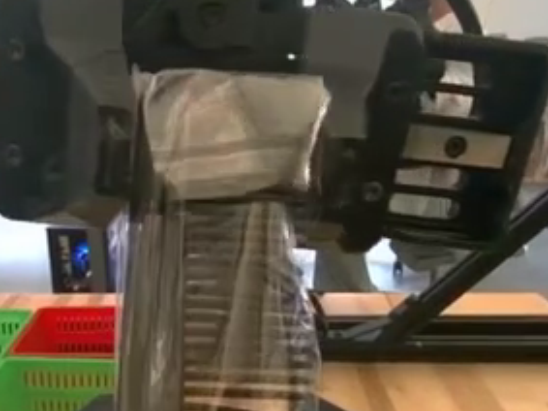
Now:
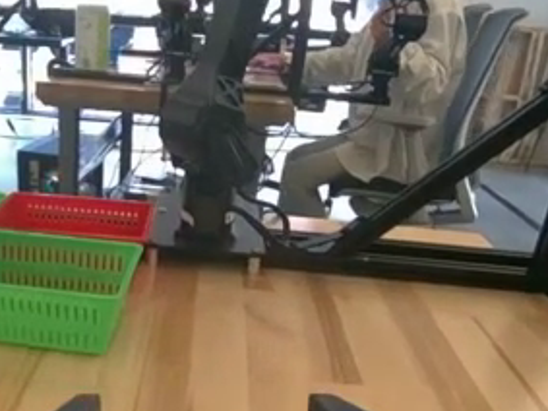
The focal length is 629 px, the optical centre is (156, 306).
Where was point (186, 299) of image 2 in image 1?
out of view
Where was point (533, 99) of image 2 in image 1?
out of view
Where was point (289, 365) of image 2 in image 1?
out of view
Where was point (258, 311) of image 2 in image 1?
out of view
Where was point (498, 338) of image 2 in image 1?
out of view
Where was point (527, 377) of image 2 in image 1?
out of view
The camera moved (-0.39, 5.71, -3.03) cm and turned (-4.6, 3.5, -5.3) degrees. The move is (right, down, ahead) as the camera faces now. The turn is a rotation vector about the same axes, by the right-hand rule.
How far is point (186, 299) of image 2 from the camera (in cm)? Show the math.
Same point in image 1: out of view, so can't triangulate
Estimated depth ≈ 58.2 cm
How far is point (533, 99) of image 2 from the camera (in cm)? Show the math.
Same point in image 1: out of view, so can't triangulate
Estimated depth ≈ 56.9 cm
